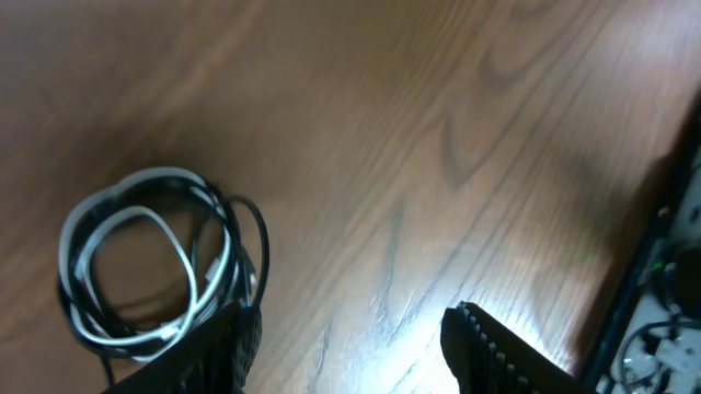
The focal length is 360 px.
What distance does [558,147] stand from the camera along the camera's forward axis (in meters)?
0.317

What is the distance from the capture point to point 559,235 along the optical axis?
30.8 cm

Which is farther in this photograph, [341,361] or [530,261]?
[530,261]

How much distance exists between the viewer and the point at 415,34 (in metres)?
0.312

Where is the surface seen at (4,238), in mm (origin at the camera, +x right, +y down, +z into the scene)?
(-250, 29, 253)

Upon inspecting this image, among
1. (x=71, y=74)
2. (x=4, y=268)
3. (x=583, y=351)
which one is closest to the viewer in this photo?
(x=4, y=268)

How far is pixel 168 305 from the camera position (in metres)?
0.262

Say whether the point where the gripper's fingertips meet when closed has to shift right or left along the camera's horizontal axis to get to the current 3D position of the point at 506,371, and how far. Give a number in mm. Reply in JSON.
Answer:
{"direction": "right", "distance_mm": 33}

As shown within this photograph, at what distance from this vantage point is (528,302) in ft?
0.977

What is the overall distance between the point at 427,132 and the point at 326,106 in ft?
0.288

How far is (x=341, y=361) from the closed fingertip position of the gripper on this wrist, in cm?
20.1

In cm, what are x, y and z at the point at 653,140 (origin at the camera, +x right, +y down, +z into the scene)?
(28.2, -5.3, 33.1)

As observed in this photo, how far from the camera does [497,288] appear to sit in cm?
29.6

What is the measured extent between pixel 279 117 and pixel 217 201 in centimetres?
8.3

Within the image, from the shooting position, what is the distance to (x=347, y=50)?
0.302 meters

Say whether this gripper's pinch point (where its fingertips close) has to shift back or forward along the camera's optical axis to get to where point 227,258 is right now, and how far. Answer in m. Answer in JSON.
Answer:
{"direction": "forward", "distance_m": 0.172}

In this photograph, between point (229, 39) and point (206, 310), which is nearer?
point (206, 310)

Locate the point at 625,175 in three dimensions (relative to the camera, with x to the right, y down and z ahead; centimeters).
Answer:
(25.0, -2.0, 32.3)

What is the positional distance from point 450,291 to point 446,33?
0.225 metres

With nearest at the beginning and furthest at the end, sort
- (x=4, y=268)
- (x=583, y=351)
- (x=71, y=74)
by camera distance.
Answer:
(x=4, y=268)
(x=71, y=74)
(x=583, y=351)

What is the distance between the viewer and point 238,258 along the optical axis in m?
0.269

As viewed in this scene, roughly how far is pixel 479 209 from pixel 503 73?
12.6 cm

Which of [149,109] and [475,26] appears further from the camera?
[475,26]

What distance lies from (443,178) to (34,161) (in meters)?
0.315

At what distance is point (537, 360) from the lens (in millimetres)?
65

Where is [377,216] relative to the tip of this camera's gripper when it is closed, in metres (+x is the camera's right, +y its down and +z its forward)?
(0.020, -0.018, 0.194)

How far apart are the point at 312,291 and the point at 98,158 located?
0.630 ft
